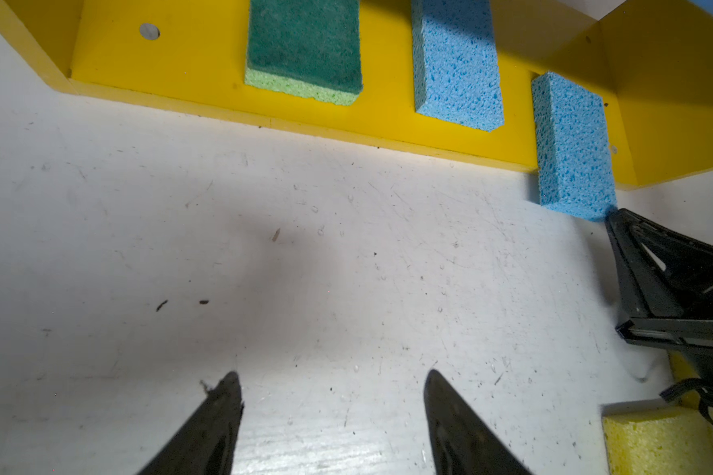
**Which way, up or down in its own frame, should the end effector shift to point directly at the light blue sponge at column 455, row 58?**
Up

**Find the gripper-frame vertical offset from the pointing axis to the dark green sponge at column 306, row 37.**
110 millimeters up

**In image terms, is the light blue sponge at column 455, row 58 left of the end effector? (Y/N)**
N

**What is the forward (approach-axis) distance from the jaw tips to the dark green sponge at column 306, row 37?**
About 132 millimeters

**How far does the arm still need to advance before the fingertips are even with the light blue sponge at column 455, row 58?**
About 181 millimeters

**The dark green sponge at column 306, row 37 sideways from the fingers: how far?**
13 millimeters to the left

